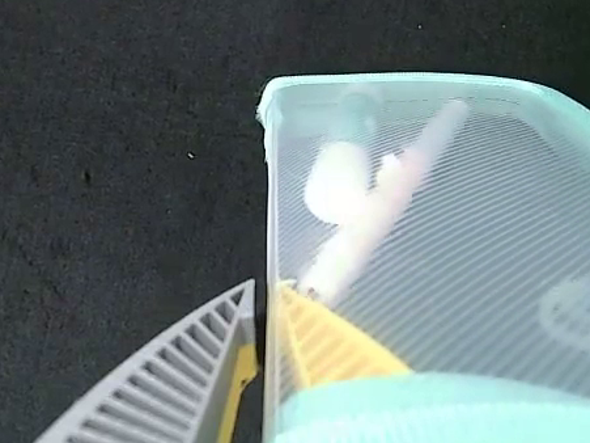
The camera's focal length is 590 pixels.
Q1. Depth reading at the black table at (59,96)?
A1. approximately 23.6 cm

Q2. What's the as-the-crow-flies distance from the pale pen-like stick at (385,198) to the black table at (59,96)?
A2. approximately 13.5 cm

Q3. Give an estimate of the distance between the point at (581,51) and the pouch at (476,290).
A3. approximately 11.8 cm

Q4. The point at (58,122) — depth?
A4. approximately 23.7 cm

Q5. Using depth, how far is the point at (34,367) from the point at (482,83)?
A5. approximately 21.2 cm

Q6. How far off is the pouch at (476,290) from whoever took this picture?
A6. approximately 18.6 cm

